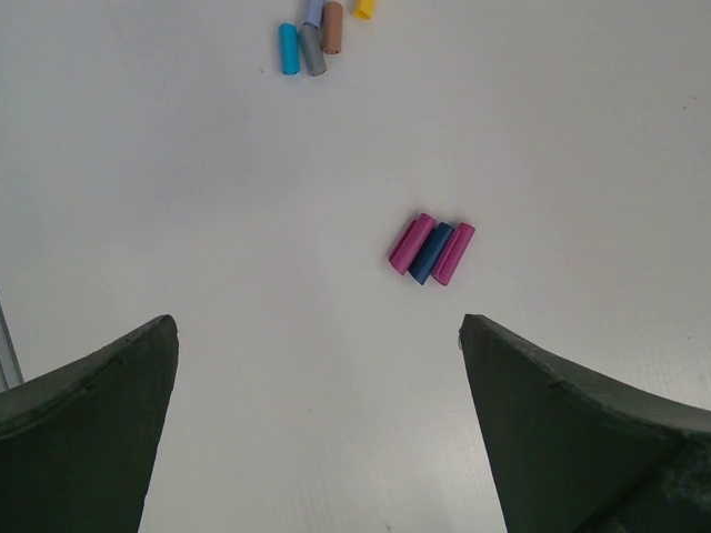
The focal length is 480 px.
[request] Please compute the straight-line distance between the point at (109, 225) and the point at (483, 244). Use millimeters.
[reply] It comes to 262 millimeters.
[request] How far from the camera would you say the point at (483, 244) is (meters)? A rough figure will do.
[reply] Roughly 0.32 meters.
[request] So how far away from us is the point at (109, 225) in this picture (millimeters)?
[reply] Its depth is about 333 millimeters.
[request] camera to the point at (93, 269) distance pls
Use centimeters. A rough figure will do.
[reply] 33 centimeters from the camera.
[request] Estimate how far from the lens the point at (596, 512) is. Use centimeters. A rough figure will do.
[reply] It's roughly 8 centimeters from the lens.
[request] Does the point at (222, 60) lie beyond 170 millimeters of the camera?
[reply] yep
